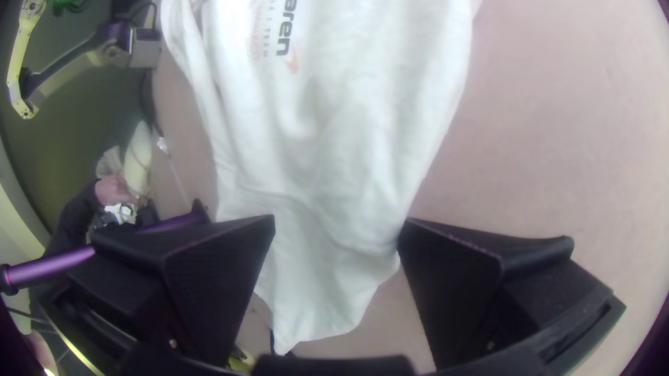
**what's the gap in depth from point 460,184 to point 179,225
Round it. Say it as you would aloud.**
fourteen centimetres

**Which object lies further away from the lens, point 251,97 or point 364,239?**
point 251,97

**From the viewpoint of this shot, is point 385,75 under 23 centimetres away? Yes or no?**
yes

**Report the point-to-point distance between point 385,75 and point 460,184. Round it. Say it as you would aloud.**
six centimetres

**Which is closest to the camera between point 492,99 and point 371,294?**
point 492,99

